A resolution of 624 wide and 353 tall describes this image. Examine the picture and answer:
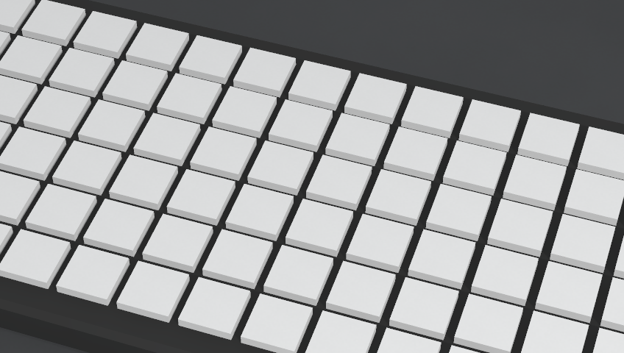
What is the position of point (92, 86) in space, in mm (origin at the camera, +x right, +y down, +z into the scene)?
(-71, -29, 499)

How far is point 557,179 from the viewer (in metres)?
0.47

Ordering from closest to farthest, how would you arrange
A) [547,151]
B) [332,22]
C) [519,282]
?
[519,282]
[547,151]
[332,22]

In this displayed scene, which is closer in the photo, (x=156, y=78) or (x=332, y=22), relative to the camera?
(x=156, y=78)

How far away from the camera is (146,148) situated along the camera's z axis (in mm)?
481

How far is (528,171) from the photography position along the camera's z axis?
47.3 cm

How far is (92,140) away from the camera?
485 mm

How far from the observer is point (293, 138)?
0.48 m

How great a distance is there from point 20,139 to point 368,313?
127 mm

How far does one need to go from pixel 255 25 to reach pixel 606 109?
0.412ft

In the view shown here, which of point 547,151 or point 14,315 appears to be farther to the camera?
point 547,151

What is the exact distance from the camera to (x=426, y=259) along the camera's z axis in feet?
1.48

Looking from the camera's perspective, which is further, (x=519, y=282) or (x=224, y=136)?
(x=224, y=136)

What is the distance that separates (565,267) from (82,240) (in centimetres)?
14.3

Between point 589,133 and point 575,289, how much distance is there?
2.46 inches

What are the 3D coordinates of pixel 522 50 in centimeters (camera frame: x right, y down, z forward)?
(7.3, -4.4, 53.3)

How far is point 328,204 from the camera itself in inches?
18.46

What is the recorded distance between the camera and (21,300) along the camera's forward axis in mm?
445

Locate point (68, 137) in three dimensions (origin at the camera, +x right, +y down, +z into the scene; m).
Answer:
(-0.077, -0.012, 0.488)

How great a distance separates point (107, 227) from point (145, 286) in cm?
2.6

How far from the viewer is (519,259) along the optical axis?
1.478 feet

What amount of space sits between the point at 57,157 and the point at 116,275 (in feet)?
0.18

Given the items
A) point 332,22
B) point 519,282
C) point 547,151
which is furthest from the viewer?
point 332,22
